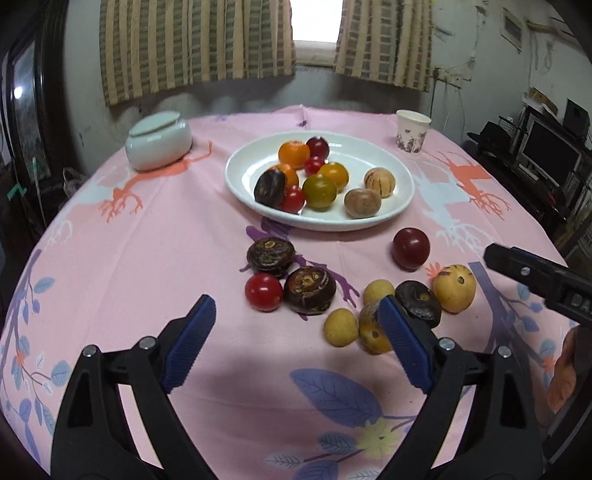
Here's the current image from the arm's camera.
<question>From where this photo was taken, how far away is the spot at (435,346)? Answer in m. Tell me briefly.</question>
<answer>Depth: 0.068 metres.</answer>
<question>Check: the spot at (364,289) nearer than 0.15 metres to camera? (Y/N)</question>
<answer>N.</answer>
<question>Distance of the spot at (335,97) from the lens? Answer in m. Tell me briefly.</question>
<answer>It's roughly 0.895 metres from the lens.</answer>
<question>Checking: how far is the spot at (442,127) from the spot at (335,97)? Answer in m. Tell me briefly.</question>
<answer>They're about 0.647 metres apart.</answer>
